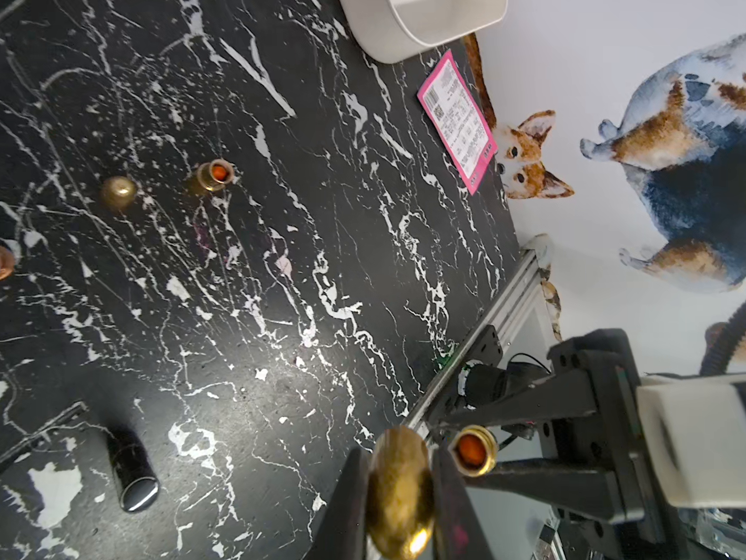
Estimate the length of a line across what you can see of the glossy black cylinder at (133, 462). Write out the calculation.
True size ~ 2.4 cm
Opposite edges: (111, 468), (149, 459)
Size in the image = sqrt((149 - 111)**2 + (468 - 459)**2) = 39 px
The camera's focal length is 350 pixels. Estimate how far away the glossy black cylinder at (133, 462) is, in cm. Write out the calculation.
Distance from the camera = focal length * true size / size in the image = 350 * 2.4 / 39 = 21.5 cm
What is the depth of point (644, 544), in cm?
15.9
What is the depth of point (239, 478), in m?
0.319
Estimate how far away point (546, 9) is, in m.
0.498
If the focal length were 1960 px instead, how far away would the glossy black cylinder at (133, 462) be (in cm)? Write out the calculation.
Distance from the camera = focal length * true size / size in the image = 1960 * 2.4 / 39 = 120.6 cm
